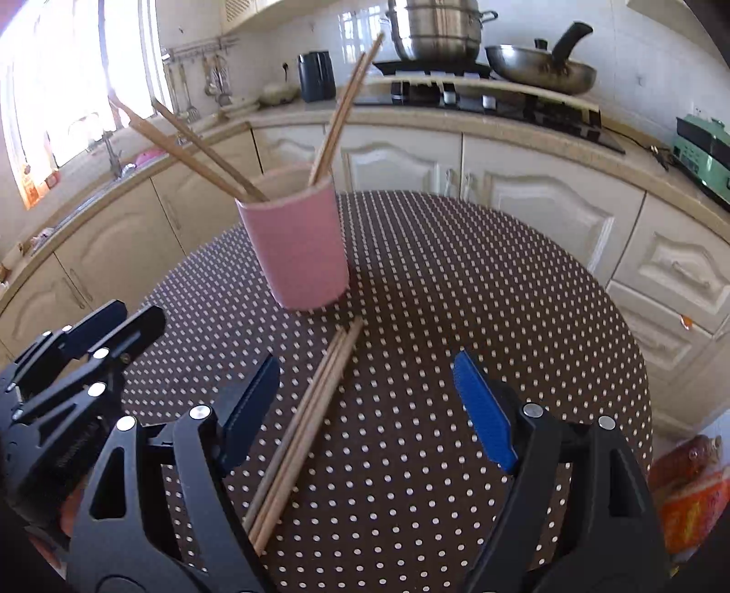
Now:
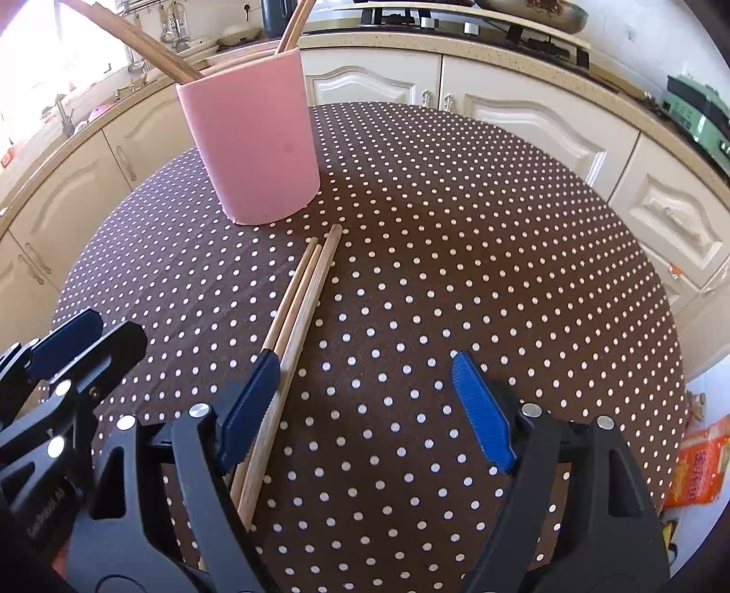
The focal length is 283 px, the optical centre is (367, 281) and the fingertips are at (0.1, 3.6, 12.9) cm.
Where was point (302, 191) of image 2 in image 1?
[334, 287]
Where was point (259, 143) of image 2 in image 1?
[301, 256]
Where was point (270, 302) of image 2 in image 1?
[308, 372]
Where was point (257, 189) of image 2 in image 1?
[299, 286]
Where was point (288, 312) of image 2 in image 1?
[320, 380]
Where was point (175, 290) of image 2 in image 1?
[234, 354]
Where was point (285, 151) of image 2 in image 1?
[320, 261]
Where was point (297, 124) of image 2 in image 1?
[331, 241]
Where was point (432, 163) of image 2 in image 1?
[443, 259]
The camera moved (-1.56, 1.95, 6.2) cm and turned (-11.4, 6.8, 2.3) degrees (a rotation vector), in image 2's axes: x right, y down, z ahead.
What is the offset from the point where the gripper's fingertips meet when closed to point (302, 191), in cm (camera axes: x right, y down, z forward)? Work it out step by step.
In image 1: (334, 287)
Lens distortion: too large to triangulate
Depth by eye ≈ 18.5 cm
Right of the camera ≈ -4.5 cm
Down from the camera ≈ -6.2 cm
From the fingertips = (right, down, depth) - fingertips = (-4.5, -6.2, 18.5) - (0.1, 3.6, 12.9) = (-4.6, -9.8, 5.6) cm
Between the fingers? no
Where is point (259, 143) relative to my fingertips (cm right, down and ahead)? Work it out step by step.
In image 1: (301, 256)
Lens distortion: too large to triangulate
Depth by eye ≈ 13.9 cm
Right of the camera ≈ -6.2 cm
Down from the camera ≈ -7.9 cm
From the fingertips = (right, down, depth) - fingertips = (-6.2, -7.9, 13.9) - (0.1, 3.6, 12.9) = (-6.3, -11.5, 1.0) cm
Between the fingers? no
